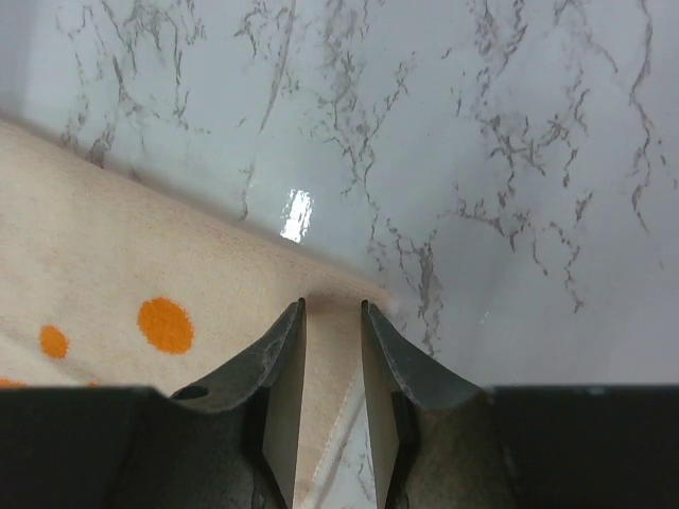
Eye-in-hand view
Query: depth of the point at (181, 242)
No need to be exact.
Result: Approximately 0.17 m
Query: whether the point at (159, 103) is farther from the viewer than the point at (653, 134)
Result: Yes
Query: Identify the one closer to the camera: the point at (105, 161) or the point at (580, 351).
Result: The point at (580, 351)
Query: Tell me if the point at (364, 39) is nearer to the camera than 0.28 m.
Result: Yes
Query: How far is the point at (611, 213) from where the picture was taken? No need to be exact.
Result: Approximately 0.13 m
